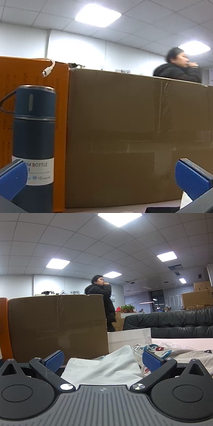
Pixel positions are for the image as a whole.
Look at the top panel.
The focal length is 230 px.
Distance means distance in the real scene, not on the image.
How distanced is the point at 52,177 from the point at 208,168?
398 mm

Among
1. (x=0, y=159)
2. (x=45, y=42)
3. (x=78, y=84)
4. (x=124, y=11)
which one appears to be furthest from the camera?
(x=45, y=42)

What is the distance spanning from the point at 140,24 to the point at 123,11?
531 millimetres

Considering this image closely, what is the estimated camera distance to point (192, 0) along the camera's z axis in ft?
9.23

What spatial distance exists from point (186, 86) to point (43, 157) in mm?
370

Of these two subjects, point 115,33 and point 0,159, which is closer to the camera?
point 0,159

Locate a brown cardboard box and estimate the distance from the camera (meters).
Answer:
(144, 140), 0.479 meters

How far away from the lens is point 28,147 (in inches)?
12.28

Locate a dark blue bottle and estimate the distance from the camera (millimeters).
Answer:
(33, 140), 315 millimeters

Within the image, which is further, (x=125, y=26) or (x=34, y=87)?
(x=125, y=26)

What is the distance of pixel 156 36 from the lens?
164.80 inches

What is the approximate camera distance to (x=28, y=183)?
308mm

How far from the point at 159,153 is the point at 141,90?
144 mm

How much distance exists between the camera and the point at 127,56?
476.9 centimetres

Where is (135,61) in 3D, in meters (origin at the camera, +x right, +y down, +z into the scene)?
(0.632, -0.988, 4.863)

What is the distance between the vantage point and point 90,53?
436.6cm

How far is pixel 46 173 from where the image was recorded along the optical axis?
1.064 feet

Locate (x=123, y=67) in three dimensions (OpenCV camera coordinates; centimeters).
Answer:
(35.7, -80.0, 469.1)

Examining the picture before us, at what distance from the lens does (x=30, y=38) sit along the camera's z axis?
12.537 ft
